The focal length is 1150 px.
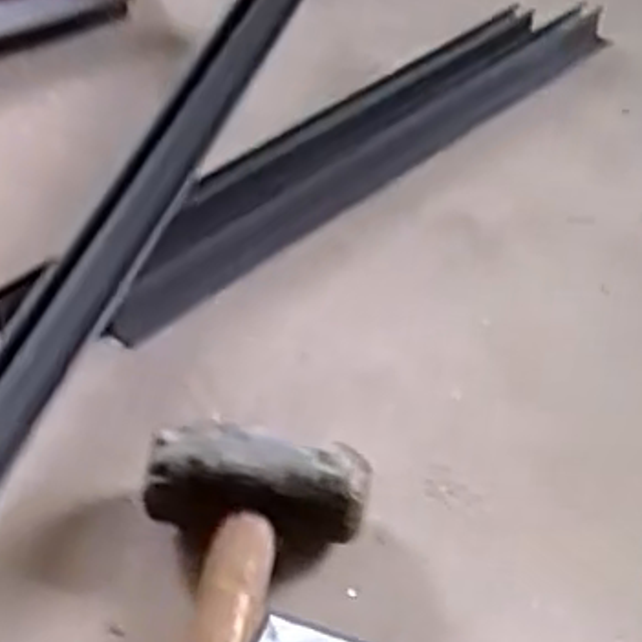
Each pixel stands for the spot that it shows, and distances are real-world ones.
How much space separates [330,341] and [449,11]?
0.419 meters

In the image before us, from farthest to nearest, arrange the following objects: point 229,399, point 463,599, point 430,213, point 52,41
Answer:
point 52,41 → point 430,213 → point 229,399 → point 463,599

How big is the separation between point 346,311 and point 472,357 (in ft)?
0.263

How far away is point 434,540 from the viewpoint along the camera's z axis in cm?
55.2

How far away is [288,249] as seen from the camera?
69.7 cm

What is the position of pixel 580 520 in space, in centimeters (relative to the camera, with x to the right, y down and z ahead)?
(12.7, 9.8, 55.2)

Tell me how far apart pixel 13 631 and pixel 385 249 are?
300 mm

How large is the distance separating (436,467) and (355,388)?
71 millimetres

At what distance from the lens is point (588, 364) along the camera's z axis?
608mm

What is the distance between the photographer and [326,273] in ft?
2.244

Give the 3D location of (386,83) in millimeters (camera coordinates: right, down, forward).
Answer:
(45, -156, 776)

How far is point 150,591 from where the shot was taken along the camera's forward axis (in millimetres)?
532

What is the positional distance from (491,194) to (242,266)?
0.523ft

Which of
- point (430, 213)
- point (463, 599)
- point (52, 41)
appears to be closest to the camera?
point (463, 599)

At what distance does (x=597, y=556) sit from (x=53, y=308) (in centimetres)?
31.8

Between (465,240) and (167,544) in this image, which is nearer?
(167,544)

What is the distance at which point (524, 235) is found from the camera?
0.675 m

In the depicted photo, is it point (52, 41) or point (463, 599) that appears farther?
point (52, 41)

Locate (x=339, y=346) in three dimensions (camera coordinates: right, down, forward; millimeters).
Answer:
(11, 14, 644)

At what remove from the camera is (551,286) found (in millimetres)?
652

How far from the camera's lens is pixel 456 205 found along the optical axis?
0.710m

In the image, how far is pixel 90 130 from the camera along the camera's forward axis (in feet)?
2.564
